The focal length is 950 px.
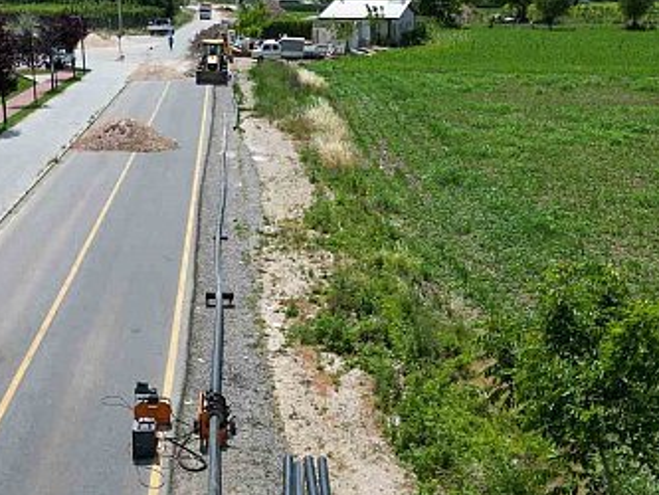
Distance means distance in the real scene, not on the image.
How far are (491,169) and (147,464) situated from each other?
22.6 meters

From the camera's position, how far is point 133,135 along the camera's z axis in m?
38.6

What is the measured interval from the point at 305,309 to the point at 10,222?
36.4 feet

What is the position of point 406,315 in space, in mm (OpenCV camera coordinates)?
(1520, 1363, 19158)

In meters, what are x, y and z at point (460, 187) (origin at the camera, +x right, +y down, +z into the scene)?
(4.18, -1.95, 31.28)

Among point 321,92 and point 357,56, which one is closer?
point 321,92

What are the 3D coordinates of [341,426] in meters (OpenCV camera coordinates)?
(0.18, 2.85, 15.16)

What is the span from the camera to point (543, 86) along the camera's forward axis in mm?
57289

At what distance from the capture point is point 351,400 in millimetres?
16085

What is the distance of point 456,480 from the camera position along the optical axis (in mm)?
13484

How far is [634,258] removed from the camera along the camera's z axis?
944 inches

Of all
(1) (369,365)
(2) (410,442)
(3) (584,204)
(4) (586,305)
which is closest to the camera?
(4) (586,305)

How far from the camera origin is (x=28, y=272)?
22.3 meters

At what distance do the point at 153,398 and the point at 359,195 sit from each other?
1597 cm

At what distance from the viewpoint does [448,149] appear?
37.6 meters

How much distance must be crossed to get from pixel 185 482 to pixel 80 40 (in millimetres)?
55638

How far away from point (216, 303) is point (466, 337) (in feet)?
16.3

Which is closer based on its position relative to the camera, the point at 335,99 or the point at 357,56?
the point at 335,99

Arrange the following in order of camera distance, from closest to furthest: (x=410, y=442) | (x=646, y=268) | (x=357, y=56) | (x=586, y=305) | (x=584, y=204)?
(x=586, y=305), (x=410, y=442), (x=646, y=268), (x=584, y=204), (x=357, y=56)

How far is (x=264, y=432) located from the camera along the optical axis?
48.6 feet

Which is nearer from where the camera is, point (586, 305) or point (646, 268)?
point (586, 305)

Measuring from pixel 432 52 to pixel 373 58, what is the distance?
561 centimetres

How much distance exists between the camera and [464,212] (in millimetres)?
27892
